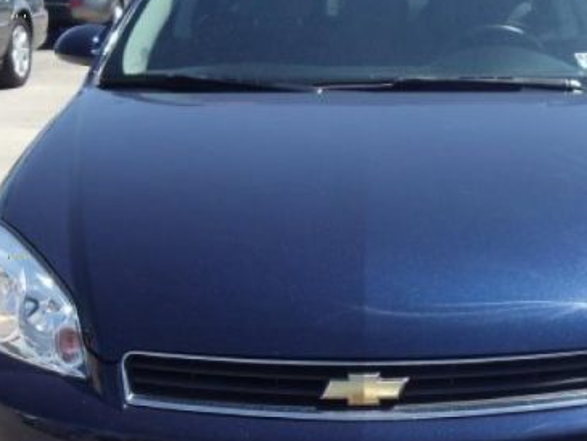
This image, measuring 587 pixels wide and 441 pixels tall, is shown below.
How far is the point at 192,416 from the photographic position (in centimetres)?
212

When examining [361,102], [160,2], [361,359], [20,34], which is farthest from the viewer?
[20,34]

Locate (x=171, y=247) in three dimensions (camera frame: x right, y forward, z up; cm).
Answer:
(-26, 240, -6)

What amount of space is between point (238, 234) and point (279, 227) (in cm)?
9

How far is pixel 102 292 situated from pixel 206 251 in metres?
0.23

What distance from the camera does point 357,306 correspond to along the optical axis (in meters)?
2.19

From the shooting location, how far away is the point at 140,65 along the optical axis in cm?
350

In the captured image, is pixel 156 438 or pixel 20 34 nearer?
pixel 156 438

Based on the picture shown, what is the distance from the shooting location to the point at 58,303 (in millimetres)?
2330

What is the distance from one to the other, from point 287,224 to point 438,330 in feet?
1.50

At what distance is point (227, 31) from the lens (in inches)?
139

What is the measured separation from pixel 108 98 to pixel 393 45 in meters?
0.88

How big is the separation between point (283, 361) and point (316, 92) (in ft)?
4.19

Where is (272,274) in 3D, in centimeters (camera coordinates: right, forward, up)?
(-4, 228, -11)

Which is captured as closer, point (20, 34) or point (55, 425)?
point (55, 425)

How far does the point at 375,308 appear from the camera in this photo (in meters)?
2.18

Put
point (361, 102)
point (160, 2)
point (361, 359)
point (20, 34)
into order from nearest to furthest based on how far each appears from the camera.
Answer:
point (361, 359), point (361, 102), point (160, 2), point (20, 34)

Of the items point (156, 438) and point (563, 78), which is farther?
point (563, 78)

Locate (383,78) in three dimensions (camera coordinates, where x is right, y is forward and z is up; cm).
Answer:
(27, 330, 42)

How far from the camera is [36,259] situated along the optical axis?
2.43 m

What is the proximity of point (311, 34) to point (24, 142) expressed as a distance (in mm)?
5094

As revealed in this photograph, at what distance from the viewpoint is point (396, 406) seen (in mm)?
2104

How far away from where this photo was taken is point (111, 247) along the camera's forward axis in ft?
7.92
